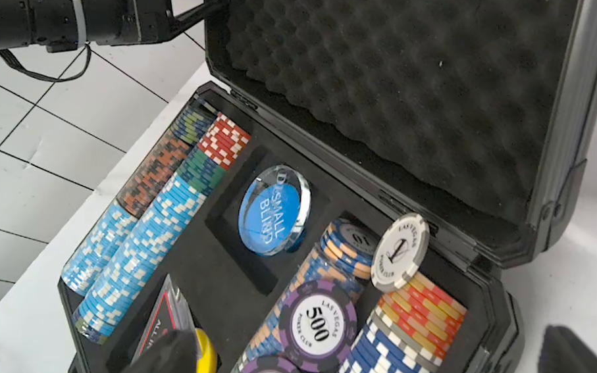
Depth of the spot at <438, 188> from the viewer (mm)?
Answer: Approx. 238 mm
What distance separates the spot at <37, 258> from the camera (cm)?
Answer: Approx. 58.5 cm
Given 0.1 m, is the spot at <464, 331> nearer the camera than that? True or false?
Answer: False
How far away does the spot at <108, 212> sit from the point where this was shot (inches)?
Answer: Approx. 15.9 in
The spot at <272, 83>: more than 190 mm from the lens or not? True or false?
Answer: True
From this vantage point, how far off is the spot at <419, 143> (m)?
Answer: Approx. 0.241 m
